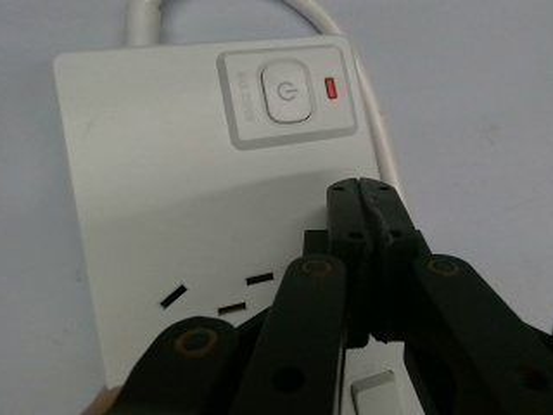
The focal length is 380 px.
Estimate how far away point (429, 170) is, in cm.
14.7
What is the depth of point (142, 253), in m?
0.099
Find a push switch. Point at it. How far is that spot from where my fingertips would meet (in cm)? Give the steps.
Where the fingertips would meet: at (365, 214), depth ≈ 11.2 cm
Push switch: at (284, 78), depth ≈ 11.1 cm
Forward = object depth - fingertip depth = 11.1 - 11.2 = -0.1 cm
Right of the fingertips ≈ -2.4 cm
Down from the fingertips ≈ -4.0 cm
Straight-line distance = √(forward² + right² + down²) = √((-0.1)² + (-2.4)² + (-4.0)²) = 4.7 cm
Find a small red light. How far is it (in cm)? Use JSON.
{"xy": [330, 83], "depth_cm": 11.5}
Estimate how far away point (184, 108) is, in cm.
10.5
